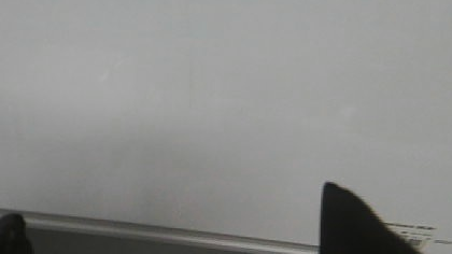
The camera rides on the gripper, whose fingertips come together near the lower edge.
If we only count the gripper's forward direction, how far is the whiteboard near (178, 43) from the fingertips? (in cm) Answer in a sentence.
The forward offset of the whiteboard from the gripper's fingertips along the tool axis is 22.0 cm.
